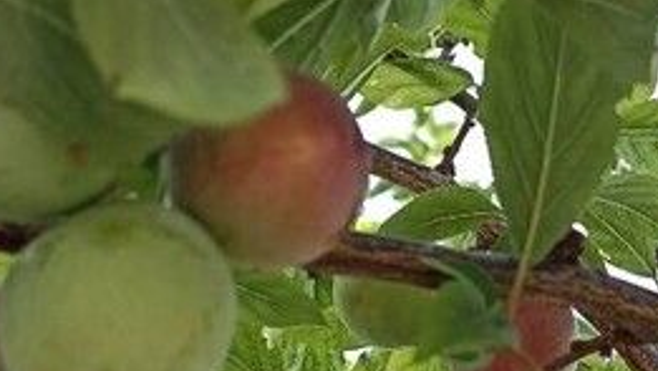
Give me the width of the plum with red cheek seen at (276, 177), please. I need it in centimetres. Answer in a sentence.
To fit around the plum with red cheek seen at (276, 177), the fingers should spread 3.3 cm.
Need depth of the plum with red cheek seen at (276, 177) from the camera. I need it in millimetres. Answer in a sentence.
The plum with red cheek seen at (276, 177) appears at a camera distance of 482 mm.
